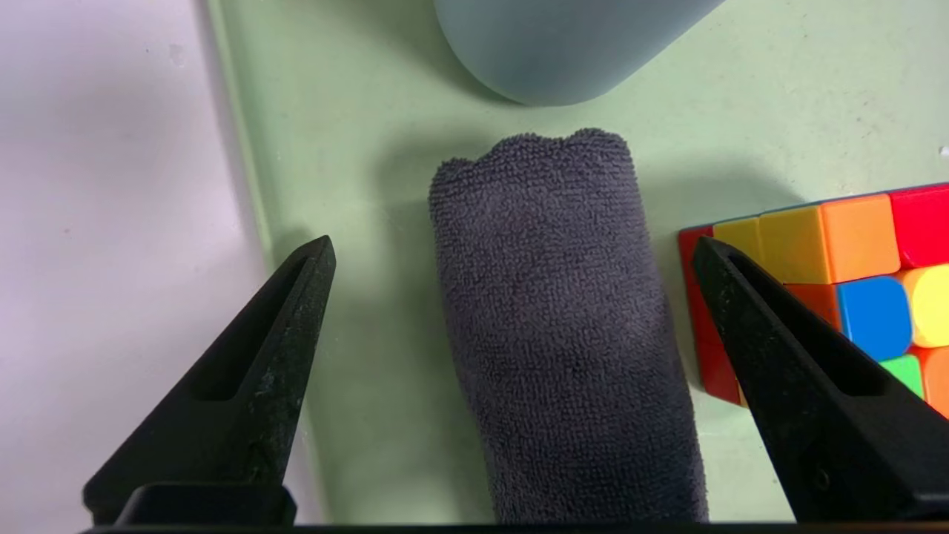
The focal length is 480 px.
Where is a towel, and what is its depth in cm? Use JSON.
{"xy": [556, 334], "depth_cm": 10.2}
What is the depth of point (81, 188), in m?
0.131
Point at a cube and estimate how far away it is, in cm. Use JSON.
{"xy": [854, 288], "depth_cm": 10.7}
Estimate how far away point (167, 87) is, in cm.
13.6
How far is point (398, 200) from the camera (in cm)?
14.5
